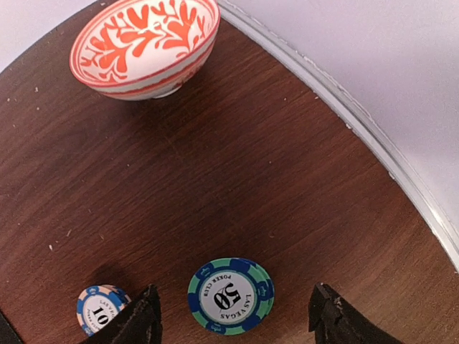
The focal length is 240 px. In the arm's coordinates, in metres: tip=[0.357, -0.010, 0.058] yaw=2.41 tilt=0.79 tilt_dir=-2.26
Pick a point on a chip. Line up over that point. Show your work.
Chip: at (230, 297)
Going straight down, the gripper lands at: (238, 295)
Offset right in the picture ≈ -0.004 m
Offset up in the picture ≈ -0.001 m
Picture right, in the arm's axes = (cos(yaw), sin(yaw)) = (cos(2.41), sin(2.41)) = (-0.744, 0.668)
Picture up, in the arm's axes = (-sin(yaw), cos(yaw)) = (-0.668, -0.744)
Move = offset right * picture right + offset up * picture up = -0.004 * (-0.744, 0.668) + (-0.001) * (-0.668, -0.744) = (0.004, -0.002) m
Target = tip + move = (0.357, -0.010) + (0.004, -0.002) = (0.361, -0.012) m
Distance to move = sqrt(0.004^2 + (-0.002)^2) = 0.004 m
Lined up before moving (within 0.02 m)? 0.004 < 0.02, so yes
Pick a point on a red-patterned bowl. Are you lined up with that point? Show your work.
Red-patterned bowl: at (140, 48)
Going straight down, the gripper lands at: (238, 295)
Offset right in the picture ≈ -0.083 m
Offset up in the picture ≈ 0.189 m
Picture right, in the arm's axes = (cos(yaw), sin(yaw)) = (cos(2.41), sin(2.41)) = (-0.744, 0.668)
Picture up, in the arm's axes = (-sin(yaw), cos(yaw)) = (-0.668, -0.744)
Move = offset right * picture right + offset up * picture up = -0.083 * (-0.744, 0.668) + 0.189 * (-0.668, -0.744) = (-0.065, -0.196) m
Target = tip + move = (0.357, -0.010) + (-0.065, -0.196) = (0.292, -0.206) m
Distance to move = sqrt((-0.065)^2 + (-0.196)^2) = 0.206 m
Lined up (within 0.02 m)? 0.206 >= 0.02, so no
